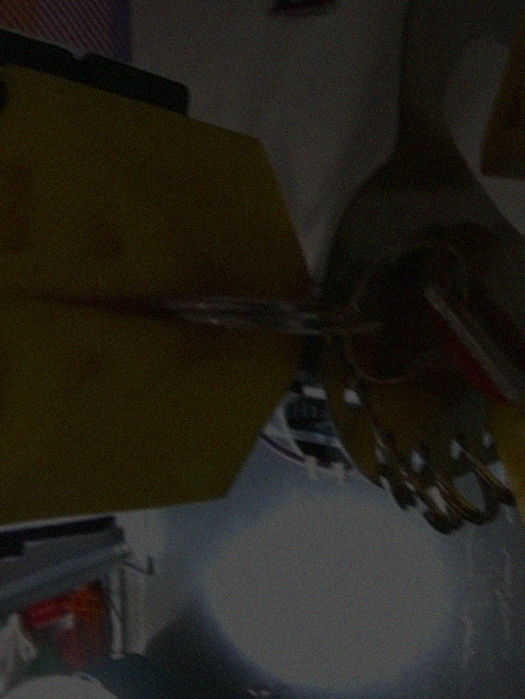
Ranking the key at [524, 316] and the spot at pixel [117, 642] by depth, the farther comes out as the spot at pixel [117, 642].
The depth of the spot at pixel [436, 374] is 8 centimetres.
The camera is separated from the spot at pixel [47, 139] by 6 centimetres.
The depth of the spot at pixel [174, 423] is 6 centimetres.
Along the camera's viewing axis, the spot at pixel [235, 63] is 54 centimetres out.
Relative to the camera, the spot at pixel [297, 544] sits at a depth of 55 centimetres.
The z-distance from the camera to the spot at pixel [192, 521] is 64 centimetres.
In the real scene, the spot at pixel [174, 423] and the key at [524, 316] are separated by 5 centimetres, point to point.
